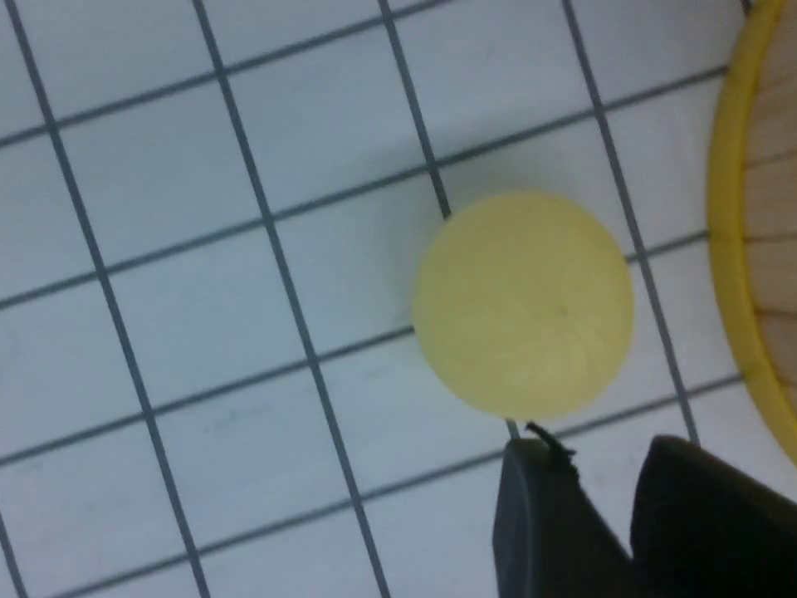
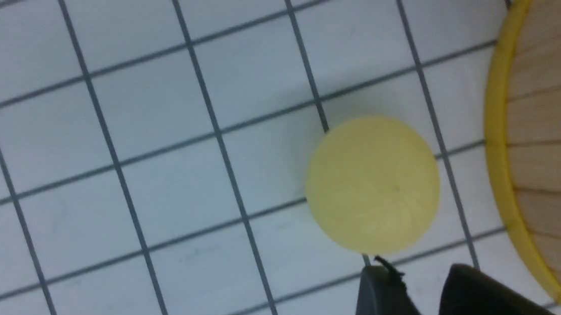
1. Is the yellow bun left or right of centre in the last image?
right
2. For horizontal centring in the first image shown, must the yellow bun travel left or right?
left
